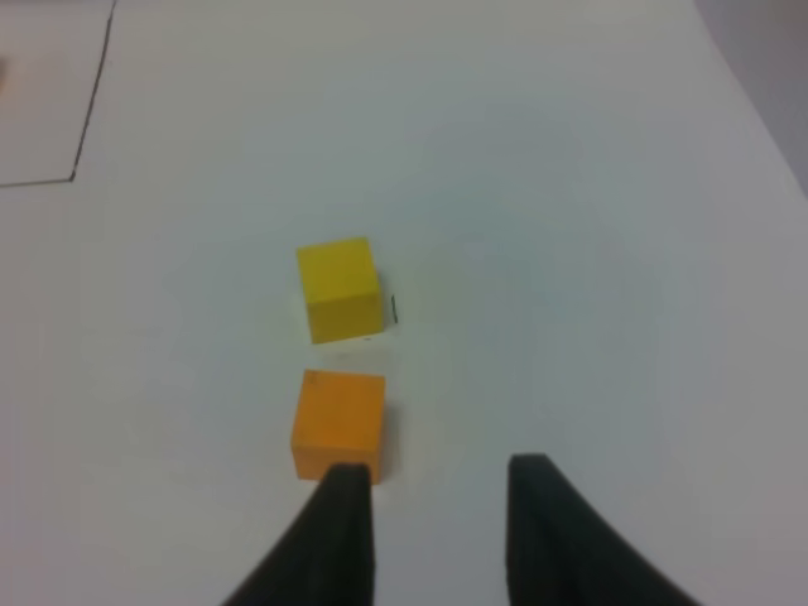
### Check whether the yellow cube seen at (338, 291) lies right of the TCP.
No

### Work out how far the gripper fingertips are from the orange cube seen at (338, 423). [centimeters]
24.6 cm

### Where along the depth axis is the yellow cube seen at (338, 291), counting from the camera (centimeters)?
40.9 cm

